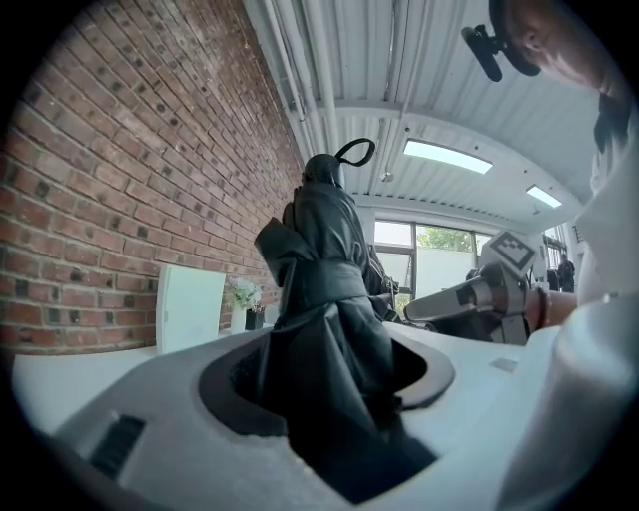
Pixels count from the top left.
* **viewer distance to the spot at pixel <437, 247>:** 275 cm
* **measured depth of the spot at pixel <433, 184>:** 212 cm
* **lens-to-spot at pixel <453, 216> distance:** 251 cm
